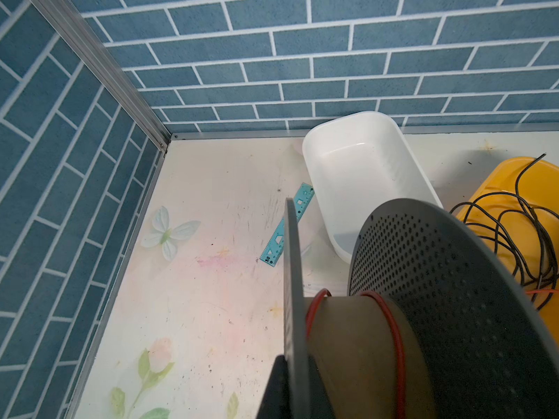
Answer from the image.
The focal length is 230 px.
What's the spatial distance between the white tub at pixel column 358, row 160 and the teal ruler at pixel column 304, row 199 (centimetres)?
12.9 centimetres
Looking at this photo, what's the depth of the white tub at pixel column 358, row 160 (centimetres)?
45.2 centimetres
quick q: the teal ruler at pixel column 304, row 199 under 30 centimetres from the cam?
nope
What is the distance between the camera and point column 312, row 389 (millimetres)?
57 millimetres
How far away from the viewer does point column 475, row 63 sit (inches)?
14.9 inches
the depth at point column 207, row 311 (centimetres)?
38.2 centimetres
